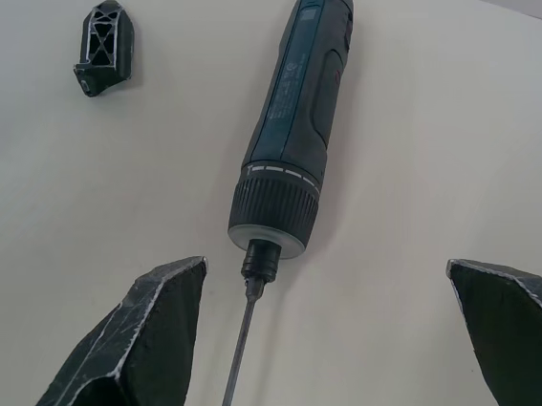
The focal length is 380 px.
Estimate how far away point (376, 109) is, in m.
0.21
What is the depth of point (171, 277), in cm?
7.8
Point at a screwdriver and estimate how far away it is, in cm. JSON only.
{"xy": [274, 205], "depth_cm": 14.9}
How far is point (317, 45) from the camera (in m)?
0.19
